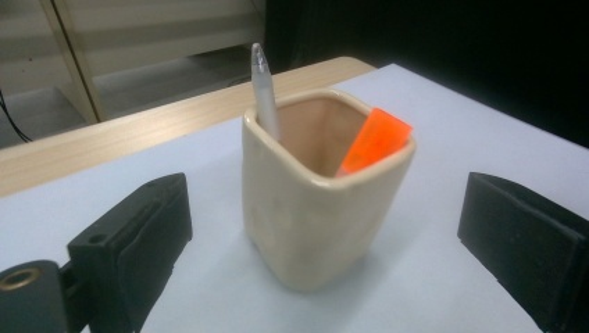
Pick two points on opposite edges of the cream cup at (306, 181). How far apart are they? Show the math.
True span ≈ 12.6 cm
Opposite edges: (266, 262), (349, 96)
Apparent span = √((349 - 266)² + (262 - 96)²) = 186 px
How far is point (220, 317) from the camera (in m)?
0.190
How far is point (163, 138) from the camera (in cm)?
35.3
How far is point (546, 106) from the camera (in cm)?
52.4
